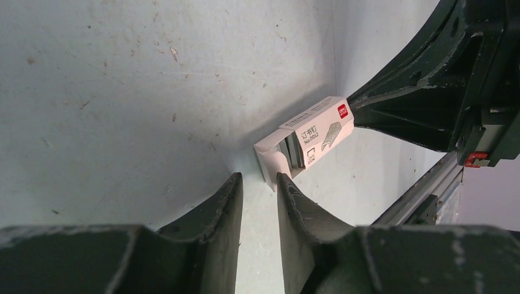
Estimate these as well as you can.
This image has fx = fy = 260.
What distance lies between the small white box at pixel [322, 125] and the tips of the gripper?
I estimate 5.5 centimetres.

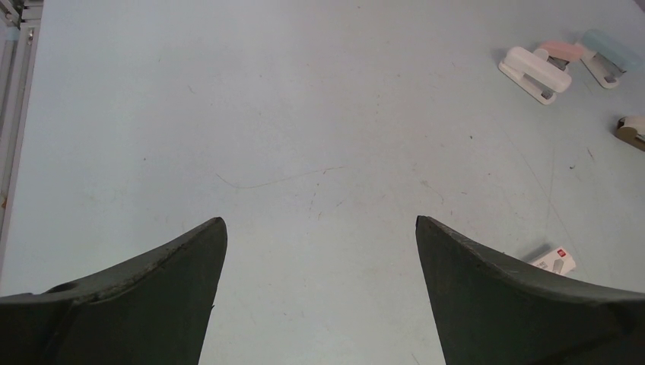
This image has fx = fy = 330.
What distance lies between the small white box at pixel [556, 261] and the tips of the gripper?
I estimate 38.9 centimetres.

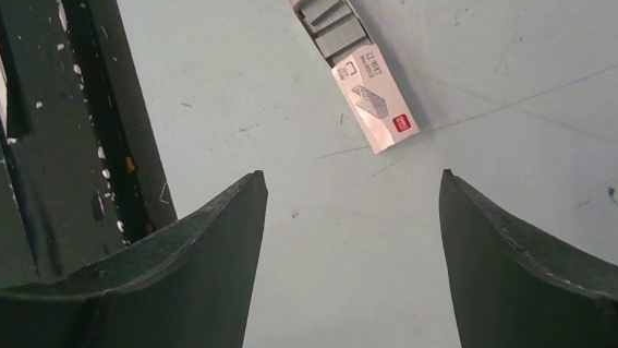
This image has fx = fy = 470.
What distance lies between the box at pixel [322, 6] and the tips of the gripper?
I estimate 14.9 centimetres.

